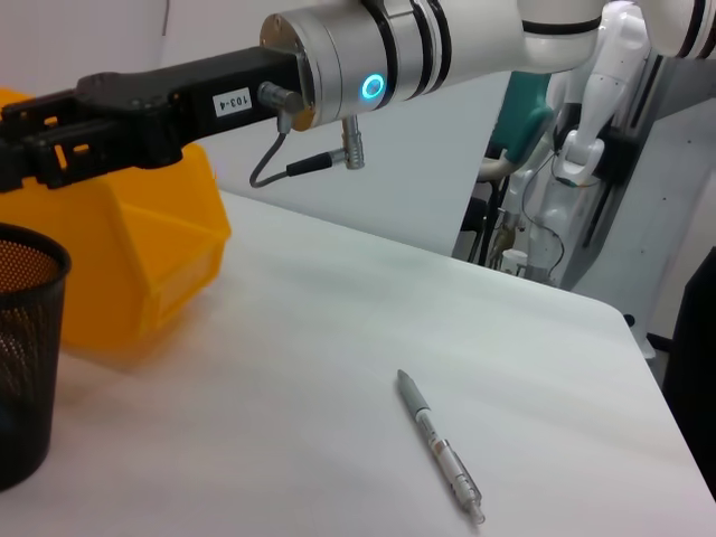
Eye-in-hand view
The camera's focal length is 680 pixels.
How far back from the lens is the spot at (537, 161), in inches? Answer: 81.8 inches.
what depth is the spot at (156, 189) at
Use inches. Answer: 20.5 inches.
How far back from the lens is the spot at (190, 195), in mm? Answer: 517 millimeters.
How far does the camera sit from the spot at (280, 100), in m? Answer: 0.323 meters.
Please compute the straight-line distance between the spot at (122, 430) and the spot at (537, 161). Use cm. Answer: 188.5 centimeters.
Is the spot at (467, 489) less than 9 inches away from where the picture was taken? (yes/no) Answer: No.
